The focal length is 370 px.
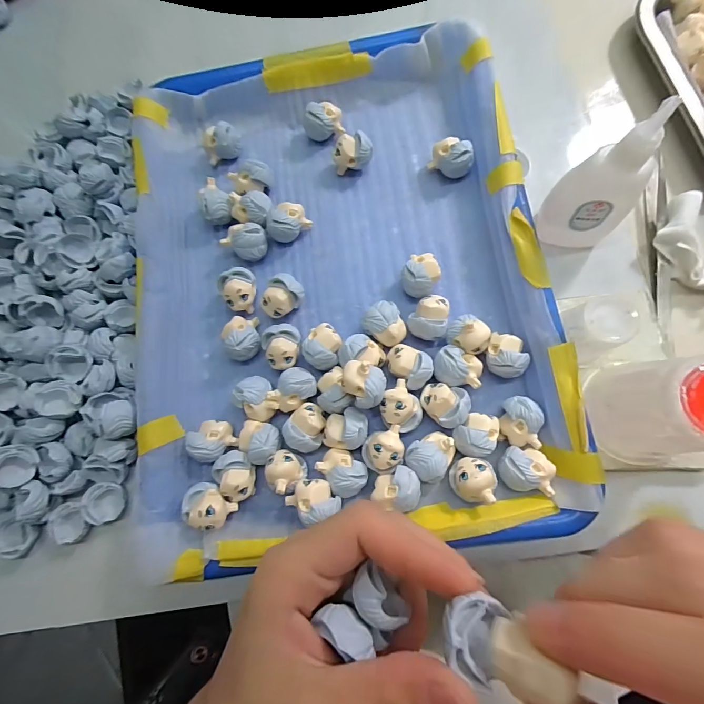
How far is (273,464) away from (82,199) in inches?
9.62

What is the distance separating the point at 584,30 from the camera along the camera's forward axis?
0.283 m

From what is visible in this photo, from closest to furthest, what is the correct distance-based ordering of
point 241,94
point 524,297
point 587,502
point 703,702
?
point 703,702 < point 587,502 < point 524,297 < point 241,94

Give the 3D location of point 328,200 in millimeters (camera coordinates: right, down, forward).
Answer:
(-17, -108, 265)

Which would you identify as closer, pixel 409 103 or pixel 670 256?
pixel 670 256

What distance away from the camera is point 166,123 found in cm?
27.7

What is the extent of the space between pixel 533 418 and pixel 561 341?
4.6 cm

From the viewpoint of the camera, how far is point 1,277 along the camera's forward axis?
0.835 ft

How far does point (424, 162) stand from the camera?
267 mm

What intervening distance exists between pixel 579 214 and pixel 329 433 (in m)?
0.195

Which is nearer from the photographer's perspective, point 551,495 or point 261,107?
point 551,495

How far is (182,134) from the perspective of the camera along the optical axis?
0.940 feet

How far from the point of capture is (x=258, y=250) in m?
0.251

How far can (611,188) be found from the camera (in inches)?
7.84

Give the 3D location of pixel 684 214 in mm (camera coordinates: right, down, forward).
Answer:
(204, -84, 228)

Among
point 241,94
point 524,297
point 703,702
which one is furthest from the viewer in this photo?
point 241,94

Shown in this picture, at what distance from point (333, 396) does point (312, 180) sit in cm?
16.2

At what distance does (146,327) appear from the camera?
0.231 meters

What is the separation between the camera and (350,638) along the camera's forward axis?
0.125m

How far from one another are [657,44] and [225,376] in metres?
0.369

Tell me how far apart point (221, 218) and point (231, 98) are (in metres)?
0.095

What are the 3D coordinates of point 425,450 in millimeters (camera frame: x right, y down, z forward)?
(41, 54, 205)

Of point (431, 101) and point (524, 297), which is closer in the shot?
point (524, 297)
